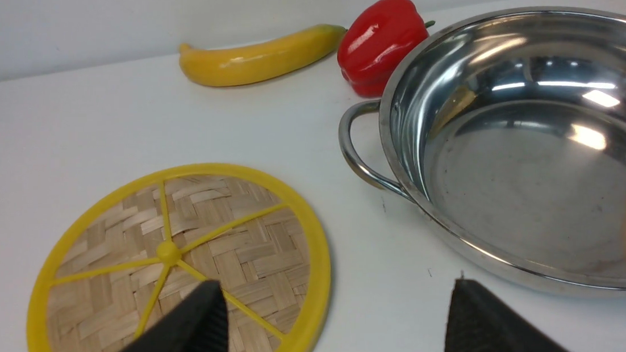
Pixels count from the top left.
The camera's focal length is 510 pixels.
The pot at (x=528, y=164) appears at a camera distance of 435 mm.
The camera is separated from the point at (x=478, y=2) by 607 mm.
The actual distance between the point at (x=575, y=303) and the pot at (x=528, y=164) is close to 126 mm.
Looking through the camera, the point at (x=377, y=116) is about 496 mm away.
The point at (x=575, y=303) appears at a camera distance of 358 mm.
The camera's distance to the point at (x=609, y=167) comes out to 424 mm.
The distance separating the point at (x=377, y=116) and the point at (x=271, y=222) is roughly 167 mm.
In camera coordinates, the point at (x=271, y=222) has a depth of 396 mm.
